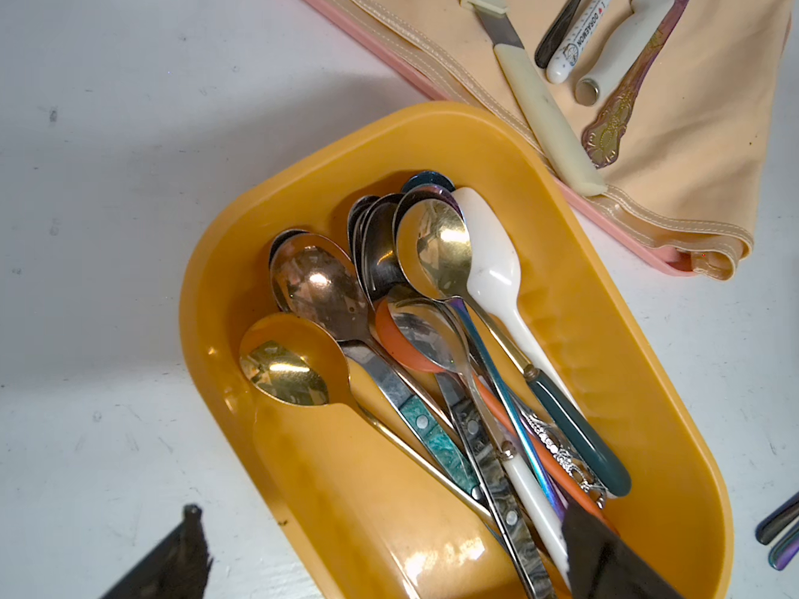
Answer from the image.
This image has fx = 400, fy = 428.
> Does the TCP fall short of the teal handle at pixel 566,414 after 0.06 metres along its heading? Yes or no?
yes
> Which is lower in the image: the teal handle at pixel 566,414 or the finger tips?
the finger tips
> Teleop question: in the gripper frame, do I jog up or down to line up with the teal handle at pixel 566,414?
down
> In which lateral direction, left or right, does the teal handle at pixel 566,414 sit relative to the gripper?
right
